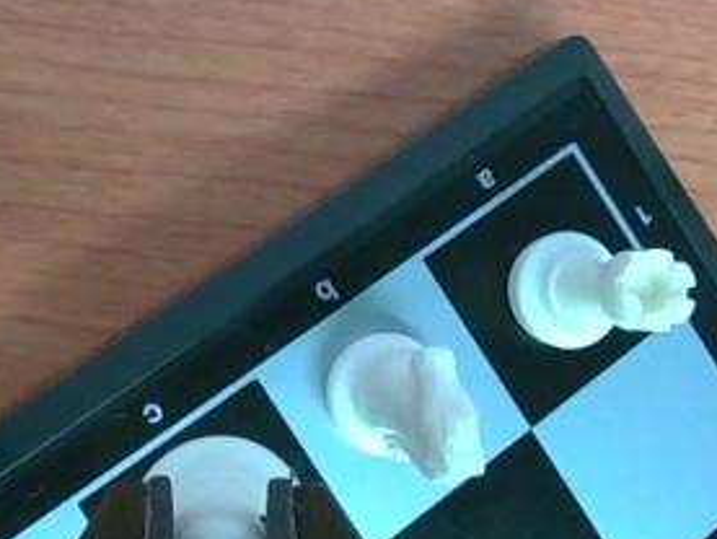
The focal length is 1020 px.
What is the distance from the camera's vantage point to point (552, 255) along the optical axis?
16.0 cm

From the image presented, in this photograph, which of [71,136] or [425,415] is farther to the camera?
[71,136]

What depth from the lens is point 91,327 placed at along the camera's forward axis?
0.526 feet

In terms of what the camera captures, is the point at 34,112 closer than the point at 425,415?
No

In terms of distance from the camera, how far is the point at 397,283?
6.24 inches

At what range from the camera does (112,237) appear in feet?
0.53

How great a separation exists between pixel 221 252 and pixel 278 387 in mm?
27

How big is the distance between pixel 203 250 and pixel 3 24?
49 mm

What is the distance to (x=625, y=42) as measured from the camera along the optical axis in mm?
191

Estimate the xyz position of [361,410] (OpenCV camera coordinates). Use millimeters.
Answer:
(0, 20, 148)

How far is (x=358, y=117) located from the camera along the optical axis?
17.5 centimetres

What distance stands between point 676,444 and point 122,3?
115 mm

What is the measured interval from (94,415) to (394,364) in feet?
0.14

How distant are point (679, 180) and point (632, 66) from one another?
2.2 cm

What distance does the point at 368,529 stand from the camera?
0.512ft

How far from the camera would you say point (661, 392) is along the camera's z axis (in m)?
0.17

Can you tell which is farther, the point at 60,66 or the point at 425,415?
the point at 60,66

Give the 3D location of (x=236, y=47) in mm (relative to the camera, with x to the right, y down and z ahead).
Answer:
(-21, -37, 169)

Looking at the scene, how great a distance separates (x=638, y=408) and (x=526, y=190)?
0.128ft

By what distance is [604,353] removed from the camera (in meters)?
0.17

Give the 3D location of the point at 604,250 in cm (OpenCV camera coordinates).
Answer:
(3.7, -0.3, 16.3)
